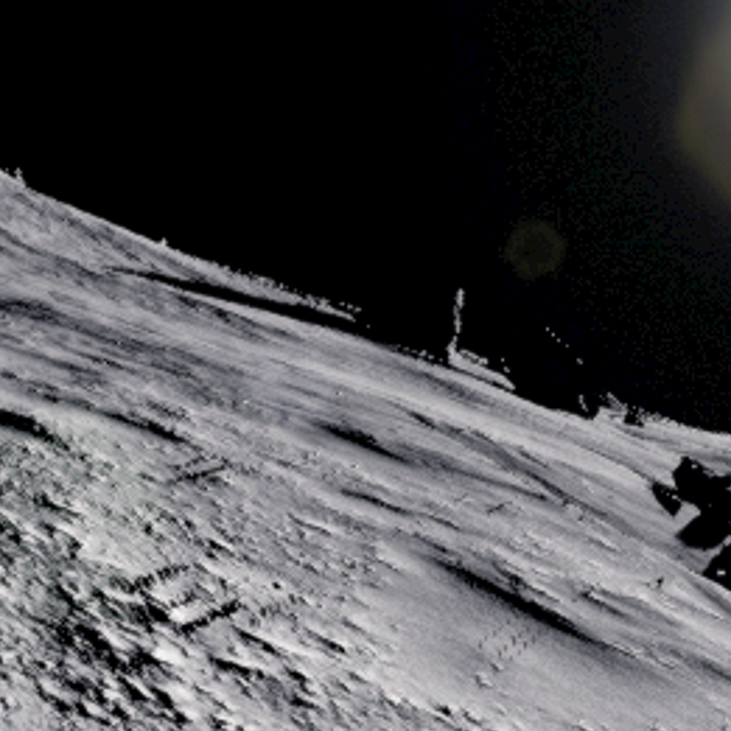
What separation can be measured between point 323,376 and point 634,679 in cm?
1474

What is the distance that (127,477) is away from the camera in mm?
3811

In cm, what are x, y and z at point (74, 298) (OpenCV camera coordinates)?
(-606, -147, 1943)

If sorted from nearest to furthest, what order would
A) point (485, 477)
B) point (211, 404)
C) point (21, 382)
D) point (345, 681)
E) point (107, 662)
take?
point (107, 662)
point (345, 681)
point (21, 382)
point (211, 404)
point (485, 477)

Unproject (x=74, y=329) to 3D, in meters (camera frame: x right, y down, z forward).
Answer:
(-3.49, -0.47, 11.22)

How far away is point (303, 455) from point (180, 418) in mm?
852

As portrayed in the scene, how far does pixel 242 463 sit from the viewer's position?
4.97 m

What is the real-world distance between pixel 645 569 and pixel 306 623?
377 cm

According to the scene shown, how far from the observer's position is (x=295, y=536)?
3.82 m

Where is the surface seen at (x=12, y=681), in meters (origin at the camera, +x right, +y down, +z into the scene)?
(-0.65, 0.58, 1.77)

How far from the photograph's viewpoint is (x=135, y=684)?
1948 millimetres

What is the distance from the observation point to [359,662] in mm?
2628

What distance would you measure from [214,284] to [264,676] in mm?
49734

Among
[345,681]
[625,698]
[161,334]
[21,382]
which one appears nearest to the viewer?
[345,681]

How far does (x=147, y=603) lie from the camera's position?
2444mm

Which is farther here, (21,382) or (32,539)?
(21,382)

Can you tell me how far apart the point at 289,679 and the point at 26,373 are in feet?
13.5

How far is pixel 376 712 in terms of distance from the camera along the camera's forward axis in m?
2.30

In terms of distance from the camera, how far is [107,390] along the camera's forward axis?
617cm

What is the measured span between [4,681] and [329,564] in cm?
191

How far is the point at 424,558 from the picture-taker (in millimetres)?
4178

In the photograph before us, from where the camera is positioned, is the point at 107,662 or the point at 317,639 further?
the point at 317,639
